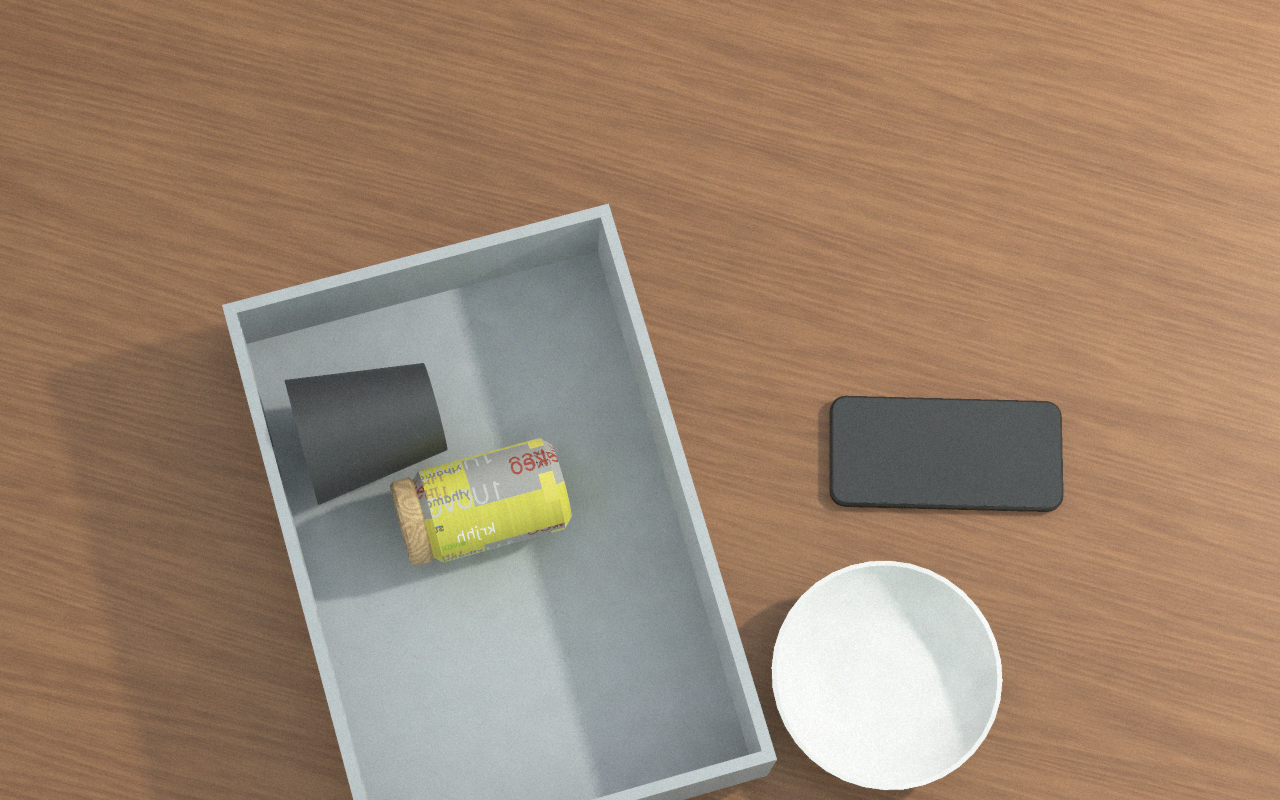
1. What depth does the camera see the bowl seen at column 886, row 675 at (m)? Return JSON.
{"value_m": 1.90}
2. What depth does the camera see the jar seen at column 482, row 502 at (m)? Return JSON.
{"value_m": 1.86}
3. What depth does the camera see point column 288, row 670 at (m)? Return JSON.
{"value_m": 1.89}
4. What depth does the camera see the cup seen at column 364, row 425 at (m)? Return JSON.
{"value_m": 1.85}
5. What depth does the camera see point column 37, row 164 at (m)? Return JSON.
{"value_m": 1.97}
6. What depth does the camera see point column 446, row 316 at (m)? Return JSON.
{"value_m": 1.95}
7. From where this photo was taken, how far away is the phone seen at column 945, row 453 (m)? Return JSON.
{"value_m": 1.94}
